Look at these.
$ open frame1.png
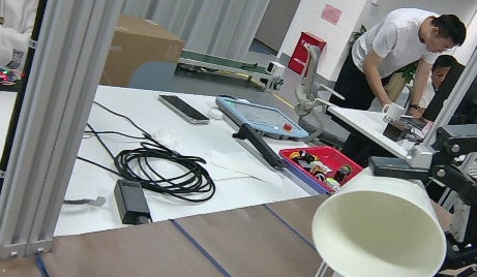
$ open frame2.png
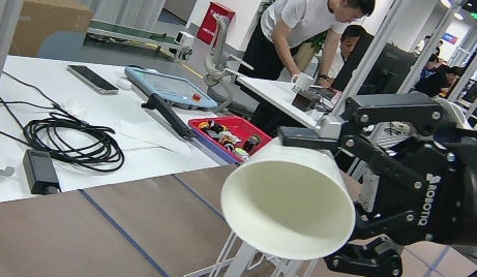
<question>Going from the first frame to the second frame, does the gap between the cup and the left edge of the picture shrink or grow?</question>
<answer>Shrink.</answer>
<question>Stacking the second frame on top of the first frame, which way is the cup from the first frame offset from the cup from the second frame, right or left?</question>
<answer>Right.</answer>
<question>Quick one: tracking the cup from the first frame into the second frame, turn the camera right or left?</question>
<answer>Left.</answer>
